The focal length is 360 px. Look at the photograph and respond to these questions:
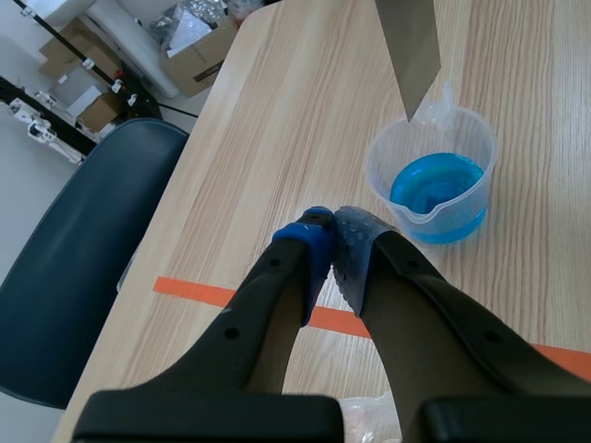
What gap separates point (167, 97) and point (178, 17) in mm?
448

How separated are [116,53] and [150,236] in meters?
2.163

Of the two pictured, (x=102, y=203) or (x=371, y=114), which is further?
(x=102, y=203)

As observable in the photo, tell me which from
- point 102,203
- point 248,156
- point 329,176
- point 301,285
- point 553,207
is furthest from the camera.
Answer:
point 102,203

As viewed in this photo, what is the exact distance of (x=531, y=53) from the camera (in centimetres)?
36.4

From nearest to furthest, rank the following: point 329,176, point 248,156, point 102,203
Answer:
point 329,176 → point 248,156 → point 102,203

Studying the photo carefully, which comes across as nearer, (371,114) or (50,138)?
(371,114)

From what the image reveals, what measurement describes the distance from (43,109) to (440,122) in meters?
1.786

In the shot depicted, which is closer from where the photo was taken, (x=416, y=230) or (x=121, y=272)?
(x=416, y=230)

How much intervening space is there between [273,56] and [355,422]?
1.718 ft

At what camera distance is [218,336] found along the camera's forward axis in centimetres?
6.7

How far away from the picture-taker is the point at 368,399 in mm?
287

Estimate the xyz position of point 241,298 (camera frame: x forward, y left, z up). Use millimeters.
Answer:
(77, 12, -15)

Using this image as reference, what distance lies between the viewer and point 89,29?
208.7 cm

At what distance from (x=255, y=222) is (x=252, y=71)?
29.1cm

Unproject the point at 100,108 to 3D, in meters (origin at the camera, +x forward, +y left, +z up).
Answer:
(1.927, 1.062, 0.642)

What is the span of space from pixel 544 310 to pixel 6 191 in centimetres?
177.1

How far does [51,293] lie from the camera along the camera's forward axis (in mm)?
504

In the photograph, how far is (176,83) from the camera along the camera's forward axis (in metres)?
2.069

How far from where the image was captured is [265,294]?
0.079 m

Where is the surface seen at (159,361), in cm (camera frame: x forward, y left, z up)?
(40.3, 15.5, -14.9)

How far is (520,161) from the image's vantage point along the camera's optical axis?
31.9 cm

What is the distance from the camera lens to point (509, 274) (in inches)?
11.14
